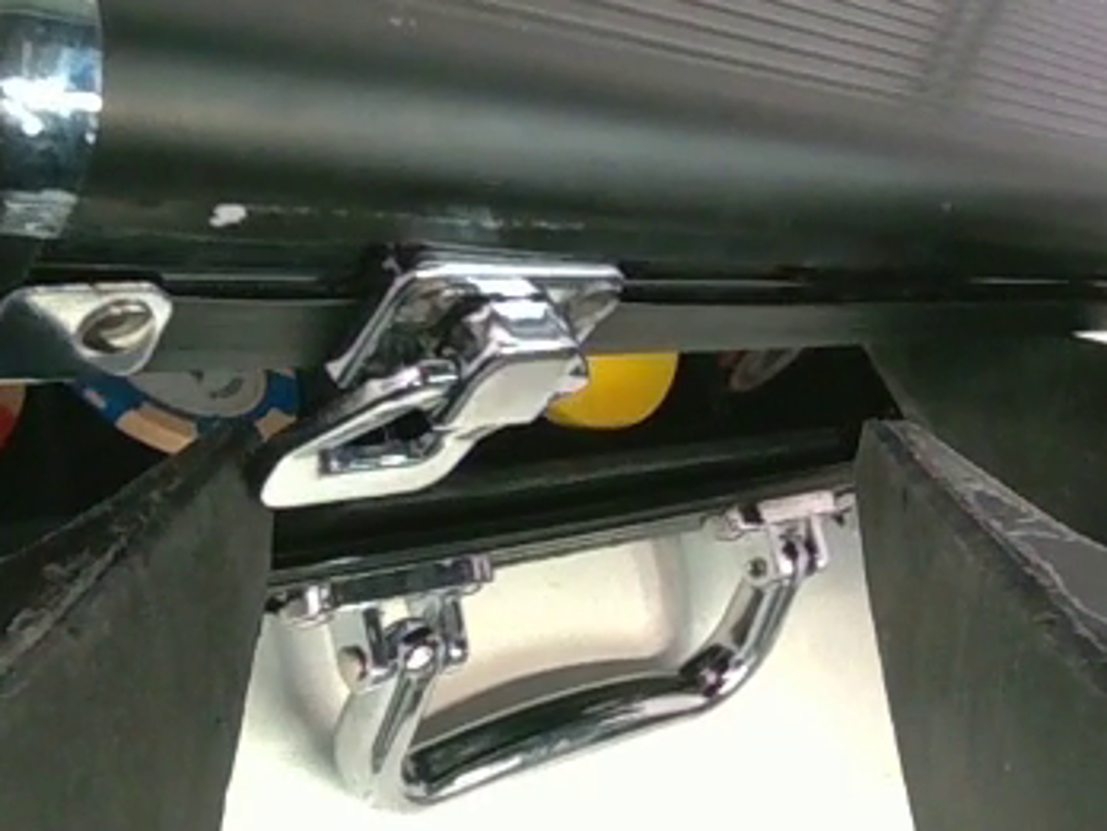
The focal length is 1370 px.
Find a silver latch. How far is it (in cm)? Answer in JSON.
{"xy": [456, 367], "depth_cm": 12.8}
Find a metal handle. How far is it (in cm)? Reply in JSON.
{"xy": [408, 768], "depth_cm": 21.9}
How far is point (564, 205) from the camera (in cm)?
13.2
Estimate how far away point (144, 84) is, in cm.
10.0
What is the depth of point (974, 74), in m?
0.209
